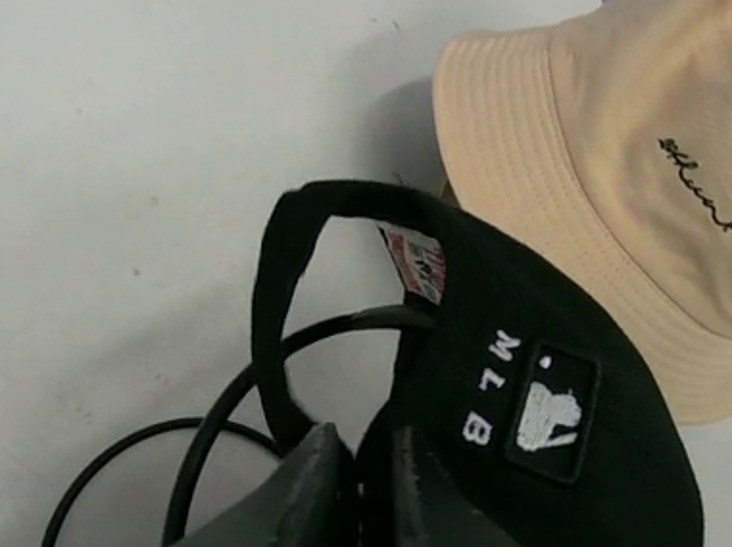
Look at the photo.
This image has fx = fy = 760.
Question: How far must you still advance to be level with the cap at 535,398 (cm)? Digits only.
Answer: 1.0

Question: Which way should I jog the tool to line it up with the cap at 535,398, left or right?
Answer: right

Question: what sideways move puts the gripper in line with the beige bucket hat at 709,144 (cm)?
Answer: right: 14.0

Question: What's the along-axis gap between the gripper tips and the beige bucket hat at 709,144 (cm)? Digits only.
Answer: 20.1

